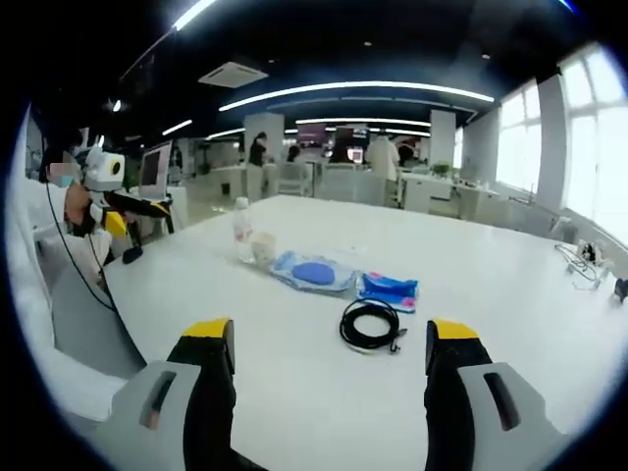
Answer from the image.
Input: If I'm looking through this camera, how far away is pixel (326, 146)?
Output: ~362 centimeters.
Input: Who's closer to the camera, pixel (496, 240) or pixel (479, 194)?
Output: Pixel (496, 240).
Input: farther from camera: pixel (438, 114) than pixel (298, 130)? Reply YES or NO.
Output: YES.
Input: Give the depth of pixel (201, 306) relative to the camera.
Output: ~36 centimeters.
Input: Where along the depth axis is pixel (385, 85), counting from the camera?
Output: ~345 centimeters.
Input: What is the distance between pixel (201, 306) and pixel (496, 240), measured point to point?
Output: ~111 centimeters.
